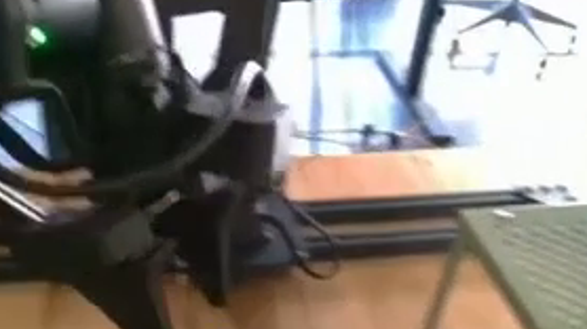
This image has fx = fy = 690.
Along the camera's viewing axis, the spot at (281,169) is 0.35 meters out.
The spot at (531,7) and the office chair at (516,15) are 0.15 meters apart.
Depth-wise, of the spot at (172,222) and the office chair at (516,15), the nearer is the spot at (172,222).
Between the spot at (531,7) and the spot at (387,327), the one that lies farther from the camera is the spot at (531,7).
